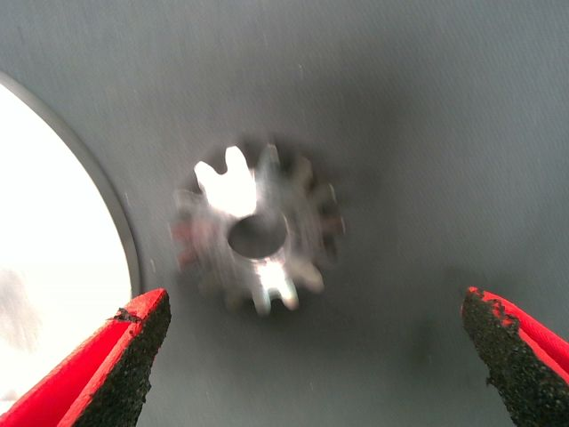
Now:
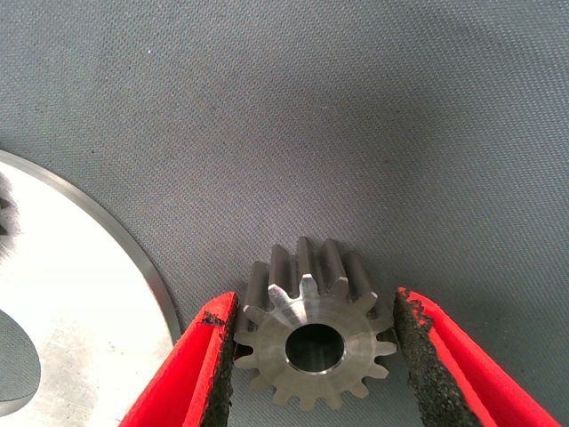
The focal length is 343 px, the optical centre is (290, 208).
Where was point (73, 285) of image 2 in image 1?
[10, 186]
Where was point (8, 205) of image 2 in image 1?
out of view
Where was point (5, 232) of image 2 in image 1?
out of view
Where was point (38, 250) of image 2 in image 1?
out of view
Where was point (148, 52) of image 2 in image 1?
out of view
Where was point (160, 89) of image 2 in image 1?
out of view
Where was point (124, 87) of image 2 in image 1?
out of view
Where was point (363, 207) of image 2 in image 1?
[315, 100]
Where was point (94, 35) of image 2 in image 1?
out of view
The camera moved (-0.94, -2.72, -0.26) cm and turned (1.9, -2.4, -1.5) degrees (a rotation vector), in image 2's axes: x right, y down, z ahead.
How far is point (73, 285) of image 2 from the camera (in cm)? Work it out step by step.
Match in image 1: (10, 186)
Lens distortion: small
Without the rotation = (10, 186) rotated by (-1.9, 2.4, 1.5) degrees = (34, 191)
Disparity in y = 191 - 285 = -94 px
Pixels from centre = 191 - 208 = -17 px
Depth = (focal length × move down - pixels from centre × move ahead) / disparity = (343 × (-2.72) - (-17) × (-0.26)) / (-94) = (-932.96 - 4.42) / (-94) = -937.38 / (-94) = 10.0 cm
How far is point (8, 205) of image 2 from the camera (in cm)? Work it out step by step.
Match in image 1: out of view, so can't triangulate
Depth ≈ 9.2 cm
